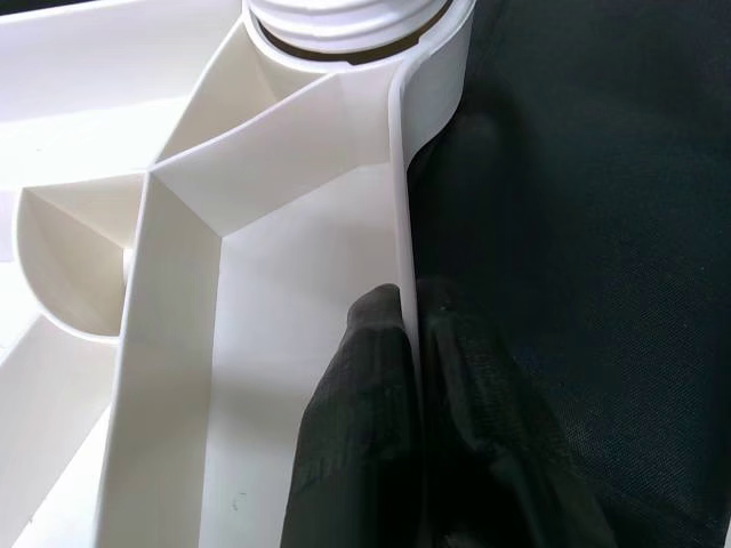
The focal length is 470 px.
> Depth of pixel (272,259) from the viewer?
148 mm
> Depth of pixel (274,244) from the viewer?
150 mm
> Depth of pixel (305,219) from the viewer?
151 mm
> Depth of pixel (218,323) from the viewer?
144 mm
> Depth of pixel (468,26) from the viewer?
125 mm
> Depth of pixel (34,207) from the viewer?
145 mm
